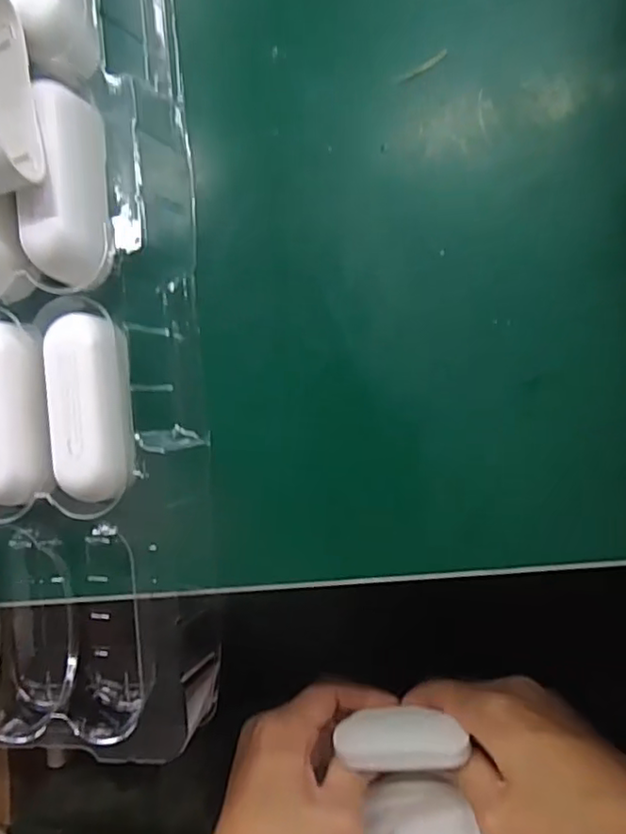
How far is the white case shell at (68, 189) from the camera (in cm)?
21.0
